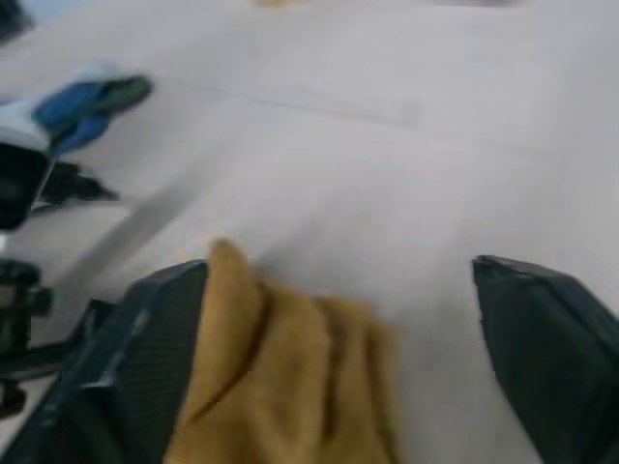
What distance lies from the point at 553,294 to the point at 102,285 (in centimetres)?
21.9

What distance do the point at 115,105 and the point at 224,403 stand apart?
12.33 inches

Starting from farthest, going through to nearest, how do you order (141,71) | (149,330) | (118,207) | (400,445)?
(141,71), (118,207), (400,445), (149,330)

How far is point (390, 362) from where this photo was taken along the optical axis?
0.140m

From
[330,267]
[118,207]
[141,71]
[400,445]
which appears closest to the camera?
[400,445]

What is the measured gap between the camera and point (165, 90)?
365 mm

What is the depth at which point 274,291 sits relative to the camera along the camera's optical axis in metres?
0.156

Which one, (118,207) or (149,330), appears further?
(118,207)

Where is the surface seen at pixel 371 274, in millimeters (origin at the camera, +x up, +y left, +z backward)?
(-20, -32, -181)

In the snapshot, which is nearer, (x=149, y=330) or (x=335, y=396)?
(x=149, y=330)

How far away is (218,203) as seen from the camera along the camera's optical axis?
24.1 centimetres

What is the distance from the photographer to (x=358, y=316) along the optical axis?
152mm

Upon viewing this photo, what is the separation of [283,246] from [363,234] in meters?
0.043

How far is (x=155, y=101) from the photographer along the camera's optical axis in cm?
35.4

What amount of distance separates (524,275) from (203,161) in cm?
23.6

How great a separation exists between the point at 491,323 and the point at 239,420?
0.269 ft

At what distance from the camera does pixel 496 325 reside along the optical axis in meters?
0.084

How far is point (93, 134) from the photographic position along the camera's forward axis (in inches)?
12.98

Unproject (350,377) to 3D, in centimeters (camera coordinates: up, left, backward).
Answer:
(-5.1, -1.6, -13.2)

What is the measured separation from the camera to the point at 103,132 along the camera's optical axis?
1.101ft

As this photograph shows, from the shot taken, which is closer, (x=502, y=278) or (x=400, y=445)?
(x=502, y=278)

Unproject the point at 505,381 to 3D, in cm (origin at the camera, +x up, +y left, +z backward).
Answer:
(-3.1, -4.2, -7.9)

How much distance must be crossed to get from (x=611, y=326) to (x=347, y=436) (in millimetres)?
85
